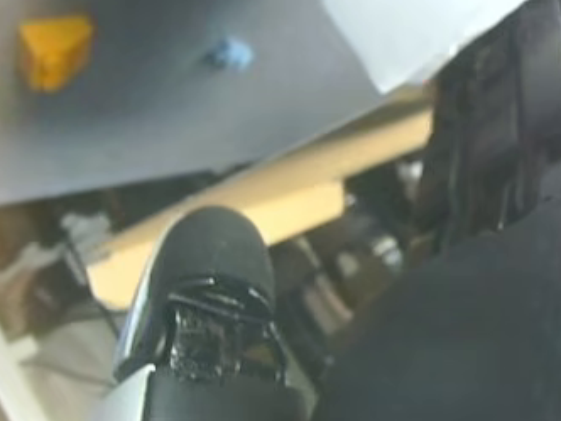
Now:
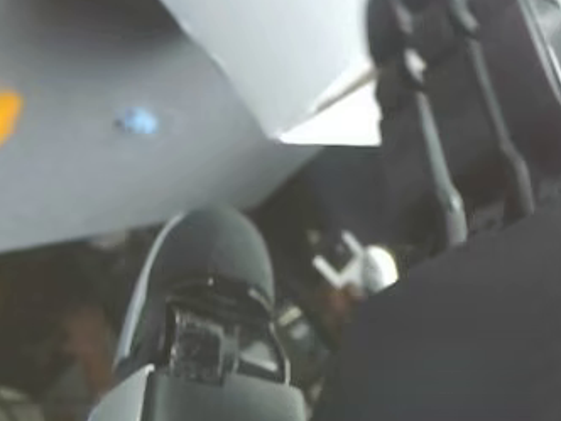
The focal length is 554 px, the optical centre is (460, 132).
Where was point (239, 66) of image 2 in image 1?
out of view
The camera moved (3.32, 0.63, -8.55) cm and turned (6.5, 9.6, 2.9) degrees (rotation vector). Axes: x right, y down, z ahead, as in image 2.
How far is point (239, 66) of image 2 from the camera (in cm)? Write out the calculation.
Match in image 1: out of view, so can't triangulate
Depth: about 23.4 cm
